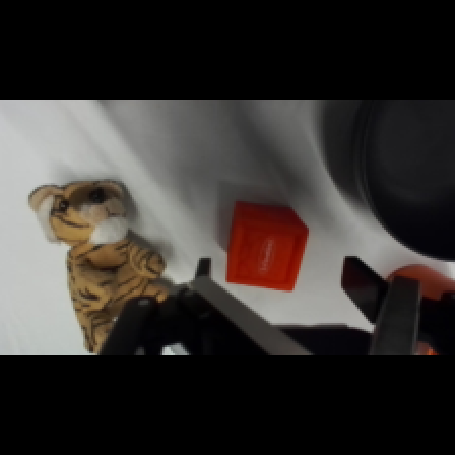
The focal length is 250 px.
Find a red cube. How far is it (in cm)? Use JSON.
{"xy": [267, 244], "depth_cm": 19.3}
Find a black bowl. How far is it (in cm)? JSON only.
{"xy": [401, 167], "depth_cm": 21.5}
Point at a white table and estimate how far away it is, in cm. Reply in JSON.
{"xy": [183, 153], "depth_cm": 21.6}
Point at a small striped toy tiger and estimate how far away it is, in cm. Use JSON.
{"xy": [96, 248], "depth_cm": 20.4}
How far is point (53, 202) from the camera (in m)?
0.189
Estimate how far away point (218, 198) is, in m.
0.228
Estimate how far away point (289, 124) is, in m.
0.207
